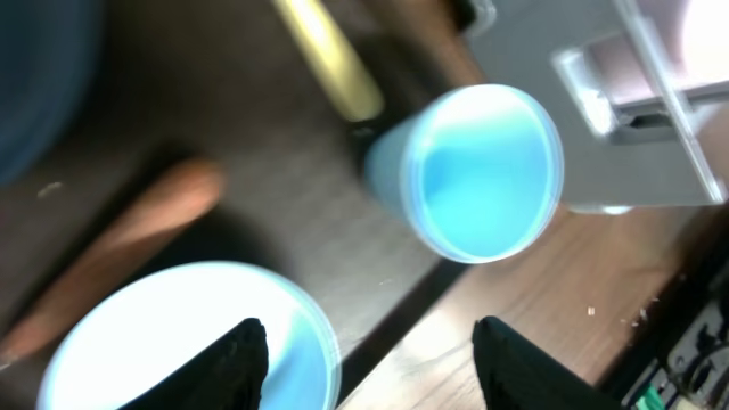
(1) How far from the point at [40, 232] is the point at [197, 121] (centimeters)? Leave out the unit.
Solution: 9.2
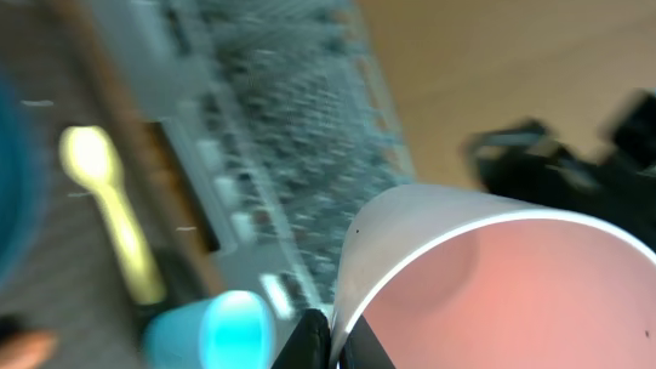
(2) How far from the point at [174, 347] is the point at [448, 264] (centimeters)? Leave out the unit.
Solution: 25.9
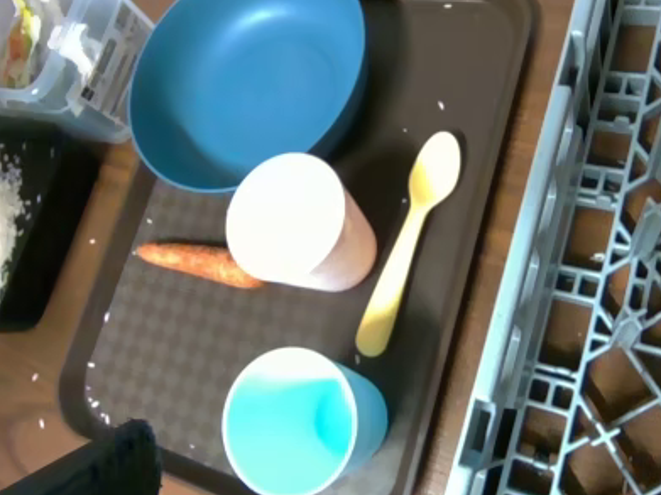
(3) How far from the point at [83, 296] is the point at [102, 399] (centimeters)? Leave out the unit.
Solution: 9.3
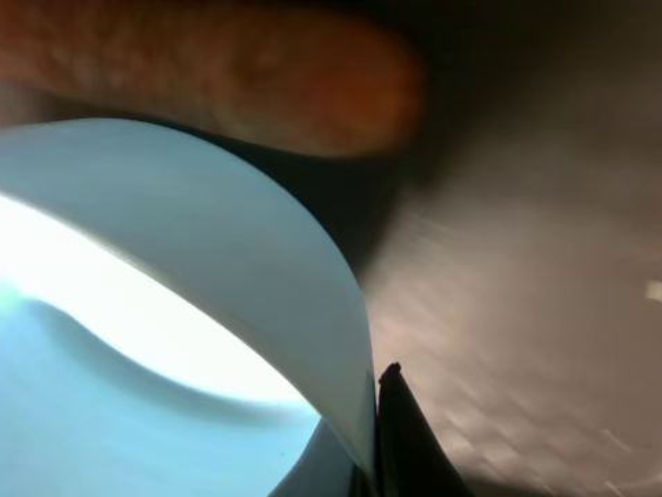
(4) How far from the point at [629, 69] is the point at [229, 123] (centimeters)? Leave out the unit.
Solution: 7.9
